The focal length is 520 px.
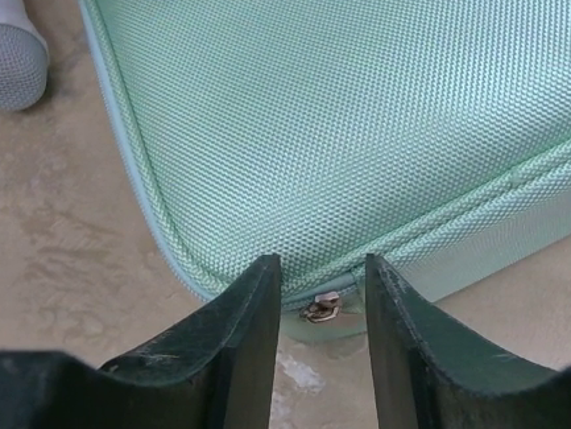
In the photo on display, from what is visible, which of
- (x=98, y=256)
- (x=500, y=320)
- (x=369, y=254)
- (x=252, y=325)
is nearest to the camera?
(x=252, y=325)

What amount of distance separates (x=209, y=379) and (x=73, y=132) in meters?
0.28

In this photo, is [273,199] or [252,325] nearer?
[252,325]

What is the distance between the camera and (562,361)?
21.0 cm

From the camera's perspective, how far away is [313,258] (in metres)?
0.15

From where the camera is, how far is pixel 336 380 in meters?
0.23

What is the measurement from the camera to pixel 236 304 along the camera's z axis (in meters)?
0.10

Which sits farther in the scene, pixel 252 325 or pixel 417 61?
pixel 417 61

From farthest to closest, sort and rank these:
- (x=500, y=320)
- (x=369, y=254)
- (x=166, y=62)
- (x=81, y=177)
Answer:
(x=81, y=177)
(x=500, y=320)
(x=166, y=62)
(x=369, y=254)

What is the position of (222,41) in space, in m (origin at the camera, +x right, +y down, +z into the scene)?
(-0.022, -0.061, 0.182)

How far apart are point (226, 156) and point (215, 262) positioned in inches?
1.32

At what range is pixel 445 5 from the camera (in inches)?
6.39

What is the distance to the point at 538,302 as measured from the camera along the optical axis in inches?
8.63

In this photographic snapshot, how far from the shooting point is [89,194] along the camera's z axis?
29.4 cm

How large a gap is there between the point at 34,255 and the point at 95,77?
0.11 meters

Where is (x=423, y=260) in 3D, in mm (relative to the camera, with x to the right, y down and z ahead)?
(42, 14, 156)

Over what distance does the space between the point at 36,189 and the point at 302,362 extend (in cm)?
18.2

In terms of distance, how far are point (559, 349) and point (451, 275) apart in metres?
0.07

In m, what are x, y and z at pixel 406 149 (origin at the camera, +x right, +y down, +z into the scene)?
(0.036, -0.019, 0.151)

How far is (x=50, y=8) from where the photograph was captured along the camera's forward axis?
0.35m

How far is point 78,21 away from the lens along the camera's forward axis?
34.3 cm

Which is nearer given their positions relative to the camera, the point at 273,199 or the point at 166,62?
the point at 273,199
